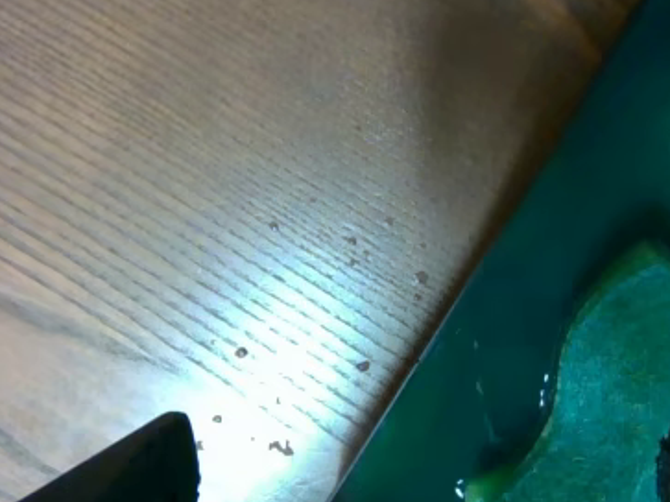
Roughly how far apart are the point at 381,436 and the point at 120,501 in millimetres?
170

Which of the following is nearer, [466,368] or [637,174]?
[637,174]

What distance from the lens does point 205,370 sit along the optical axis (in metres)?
0.245

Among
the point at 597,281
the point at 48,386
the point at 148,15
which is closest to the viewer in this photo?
the point at 597,281

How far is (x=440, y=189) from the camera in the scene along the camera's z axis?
217 mm

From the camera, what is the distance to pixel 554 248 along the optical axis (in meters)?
0.213

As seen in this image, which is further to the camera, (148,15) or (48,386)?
(48,386)

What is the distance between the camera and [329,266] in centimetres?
22.9

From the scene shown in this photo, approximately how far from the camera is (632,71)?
197 mm

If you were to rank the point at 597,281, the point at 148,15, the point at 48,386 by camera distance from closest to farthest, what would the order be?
1. the point at 597,281
2. the point at 148,15
3. the point at 48,386

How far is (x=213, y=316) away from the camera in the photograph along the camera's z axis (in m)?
0.240

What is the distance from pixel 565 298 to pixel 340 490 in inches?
4.62

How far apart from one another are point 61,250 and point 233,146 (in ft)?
0.255

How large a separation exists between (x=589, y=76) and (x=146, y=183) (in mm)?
167

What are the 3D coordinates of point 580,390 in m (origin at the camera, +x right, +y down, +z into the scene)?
(0.085, 0.048, 0.198)

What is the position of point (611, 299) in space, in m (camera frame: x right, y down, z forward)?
(0.093, 0.017, 0.190)

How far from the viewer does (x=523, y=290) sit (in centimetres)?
21.8

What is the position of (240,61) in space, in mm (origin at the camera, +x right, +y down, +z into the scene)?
(-33, -68, 221)

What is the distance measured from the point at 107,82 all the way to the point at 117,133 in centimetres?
1.9

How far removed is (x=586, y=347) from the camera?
0.195 meters

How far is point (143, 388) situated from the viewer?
0.250m

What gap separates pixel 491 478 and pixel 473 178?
0.367ft

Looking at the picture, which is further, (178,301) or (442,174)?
(178,301)
